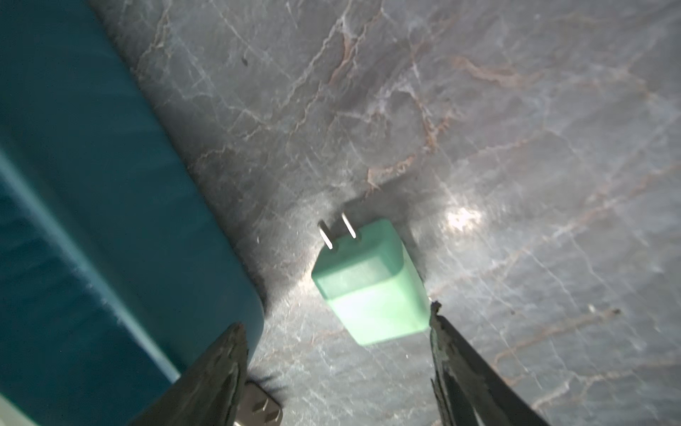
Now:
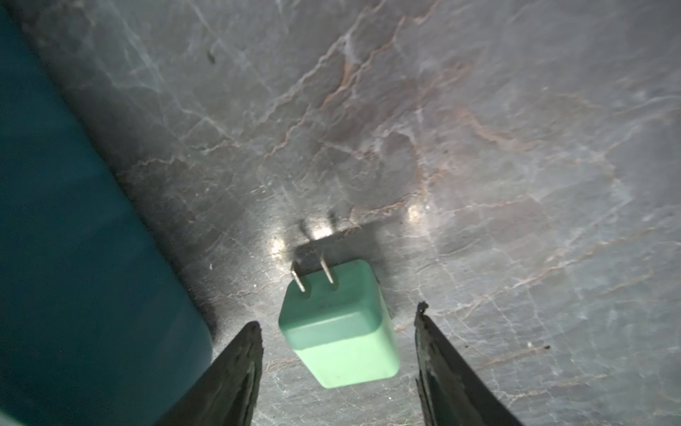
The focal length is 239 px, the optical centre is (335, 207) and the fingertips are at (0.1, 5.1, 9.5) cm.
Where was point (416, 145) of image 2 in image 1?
[417, 99]
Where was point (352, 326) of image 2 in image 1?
[374, 271]
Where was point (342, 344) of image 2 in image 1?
[368, 291]
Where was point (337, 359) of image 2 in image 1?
[367, 311]
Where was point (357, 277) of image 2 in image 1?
[377, 231]
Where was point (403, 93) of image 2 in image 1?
[398, 54]
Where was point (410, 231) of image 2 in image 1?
[426, 185]
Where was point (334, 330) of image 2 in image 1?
[358, 277]
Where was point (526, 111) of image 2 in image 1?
[522, 43]
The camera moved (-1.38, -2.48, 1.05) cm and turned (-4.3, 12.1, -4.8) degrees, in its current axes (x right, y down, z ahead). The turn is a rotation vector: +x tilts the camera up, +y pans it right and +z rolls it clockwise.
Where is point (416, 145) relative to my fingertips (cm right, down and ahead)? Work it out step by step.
Match in image 1: (417, 99)
Lens distortion: small
Corrected for the turn = (417, 99) rotated by (4.3, -12.1, 4.8) degrees = (375, 88)
Parallax in y = 88 - 145 = -57 px
Pixels from centre = 88 - 207 = -119 px
Depth = (focal length · move down - pixels from centre · move ahead) / parallax = (239 · (-2.48) - (-119) · 1.05) / (-57) = (-592.72 - (-124.95)) / (-57) = -467.77 / (-57) = 8.2 cm
Right of the camera = (x - centre x) · depth / focal length = (416 - 335) · 8.2 / 239 = 2.8 cm
Down from the camera = (y - centre y) · depth / focal length = (145 - 207) · 8.2 / 239 = -2.1 cm
From the fingertips = (right, down, depth) - fingertips = (2.8, -2.1, 8.2) - (0.1, 5.1, 9.5) = (2.7, -7.2, -1.3) cm
Between the fingers? no
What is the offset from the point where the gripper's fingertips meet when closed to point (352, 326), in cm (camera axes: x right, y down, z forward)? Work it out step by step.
Match in image 1: (374, 271)
Lens distortion: small
Corrected for the turn = (374, 271) rotated by (4.3, -12.1, 4.8) degrees = (318, 252)
Parallax in y = 252 - 326 = -74 px
Pixels from centre = 252 - 207 = 45 px
Depth = (focal length · move down - pixels from centre · move ahead) / parallax = (239 · (-2.48) - 45 · 1.05) / (-74) = (-592.72 - 47.25) / (-74) = -639.97 / (-74) = 8.6 cm
Right of the camera ≈ 0.6 cm
Down from the camera ≈ 4.0 cm
From the fingertips = (right, down, depth) - fingertips = (0.6, 4.0, 8.6) - (0.1, 5.1, 9.5) = (0.5, -1.1, -0.9) cm
Between the fingers? maybe
